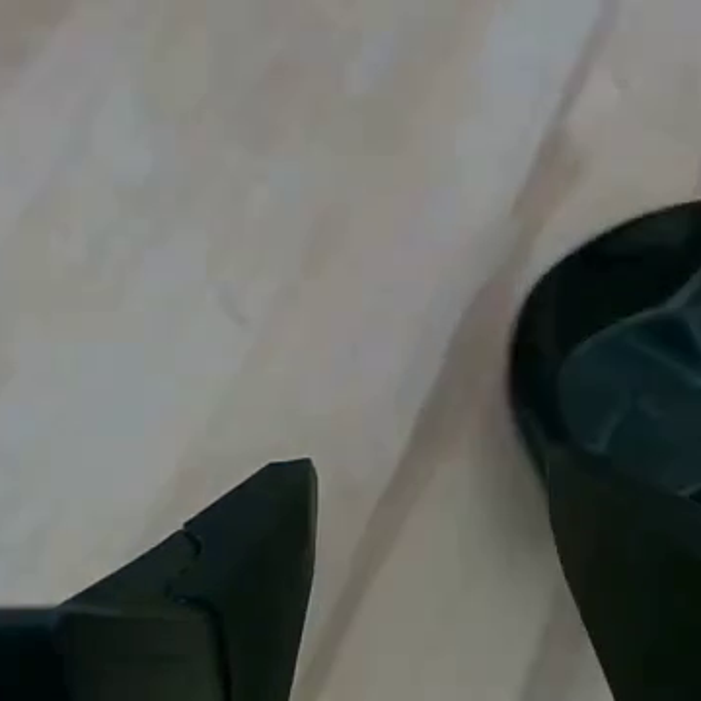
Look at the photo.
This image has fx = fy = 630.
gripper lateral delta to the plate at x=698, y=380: right 6.6 centimetres
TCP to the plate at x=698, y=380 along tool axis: 3.7 centimetres
